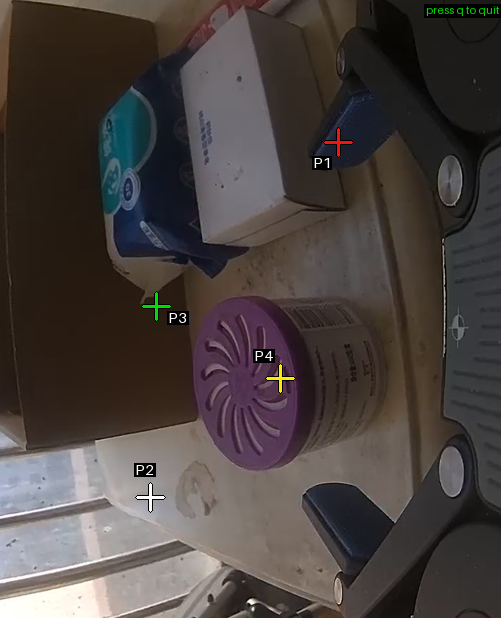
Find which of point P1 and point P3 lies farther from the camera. point P3
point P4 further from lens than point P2 nope
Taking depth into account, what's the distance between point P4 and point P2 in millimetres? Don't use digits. two hundred fifty-three millimetres
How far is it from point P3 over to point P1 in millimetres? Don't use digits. one hundred eighty-five millimetres
